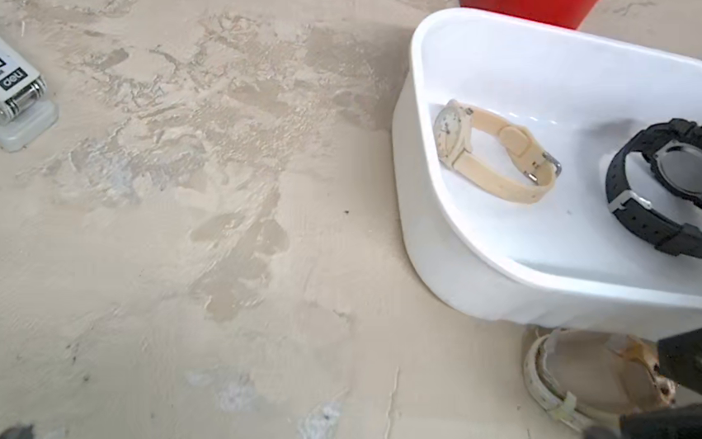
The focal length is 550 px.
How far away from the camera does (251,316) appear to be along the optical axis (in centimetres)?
25.5

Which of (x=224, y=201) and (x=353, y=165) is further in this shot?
(x=353, y=165)

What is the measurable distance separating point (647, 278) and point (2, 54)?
0.358m

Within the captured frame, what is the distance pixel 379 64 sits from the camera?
1.198 feet

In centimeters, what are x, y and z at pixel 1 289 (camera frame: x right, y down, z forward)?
(-14.6, 2.6, 22.6)

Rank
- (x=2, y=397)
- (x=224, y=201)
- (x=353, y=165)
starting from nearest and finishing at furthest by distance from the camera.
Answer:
(x=2, y=397), (x=224, y=201), (x=353, y=165)

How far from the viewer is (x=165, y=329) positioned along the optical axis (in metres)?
0.241

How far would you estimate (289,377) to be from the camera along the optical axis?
0.812 ft

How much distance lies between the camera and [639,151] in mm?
358

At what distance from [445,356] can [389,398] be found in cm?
3.5

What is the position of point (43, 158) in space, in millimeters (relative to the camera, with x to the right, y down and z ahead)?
(-151, -28, 258)

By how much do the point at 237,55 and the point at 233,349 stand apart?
0.170 meters

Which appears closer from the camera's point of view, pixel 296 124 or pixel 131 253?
pixel 131 253

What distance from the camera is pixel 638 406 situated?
0.941 ft

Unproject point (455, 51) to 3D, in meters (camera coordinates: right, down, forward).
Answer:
(0.062, -0.097, 0.331)

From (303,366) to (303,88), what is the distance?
0.157 meters

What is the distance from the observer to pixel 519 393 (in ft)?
0.911

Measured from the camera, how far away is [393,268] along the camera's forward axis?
28.9cm

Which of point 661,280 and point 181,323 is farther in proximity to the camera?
point 661,280

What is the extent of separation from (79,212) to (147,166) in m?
0.039

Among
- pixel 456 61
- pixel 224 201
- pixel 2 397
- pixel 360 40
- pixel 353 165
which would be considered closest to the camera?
pixel 2 397

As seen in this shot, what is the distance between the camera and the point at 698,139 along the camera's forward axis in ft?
1.165

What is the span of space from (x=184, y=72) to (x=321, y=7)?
117 millimetres
